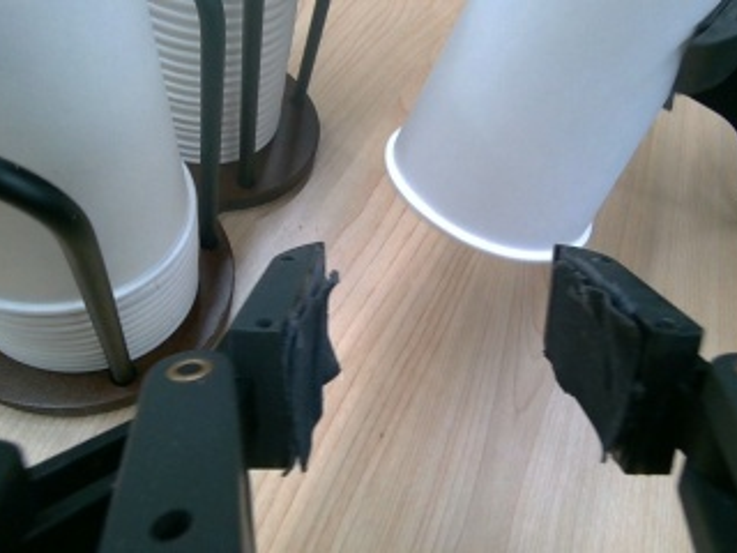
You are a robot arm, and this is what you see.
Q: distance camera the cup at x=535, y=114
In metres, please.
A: 0.125
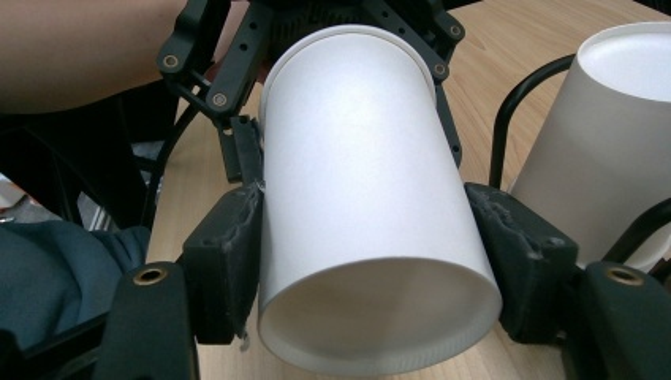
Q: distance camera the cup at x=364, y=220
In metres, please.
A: 0.066
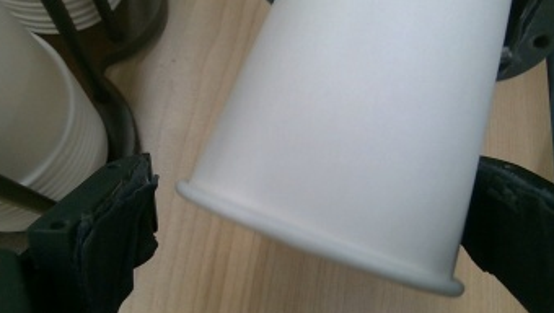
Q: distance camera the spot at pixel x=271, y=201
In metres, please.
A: 0.065
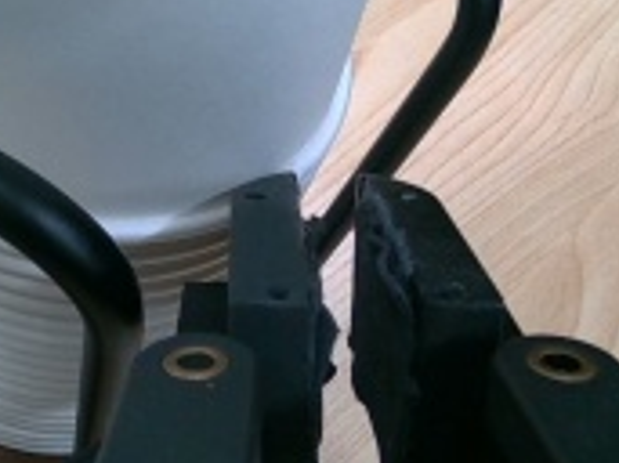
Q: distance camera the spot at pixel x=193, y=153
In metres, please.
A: 0.080
